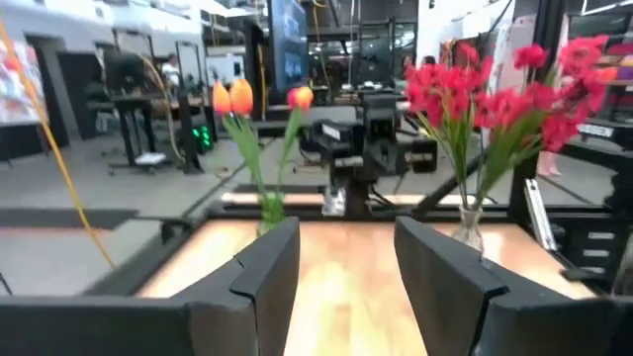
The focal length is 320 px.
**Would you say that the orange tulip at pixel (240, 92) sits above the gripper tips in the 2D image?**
yes

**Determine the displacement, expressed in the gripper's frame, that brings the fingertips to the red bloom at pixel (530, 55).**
right by 26.2 cm / up by 6.8 cm / forward by 34.5 cm

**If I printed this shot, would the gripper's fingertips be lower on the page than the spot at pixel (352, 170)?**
yes

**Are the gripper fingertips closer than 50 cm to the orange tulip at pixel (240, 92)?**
yes

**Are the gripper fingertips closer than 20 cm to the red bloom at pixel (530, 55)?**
no

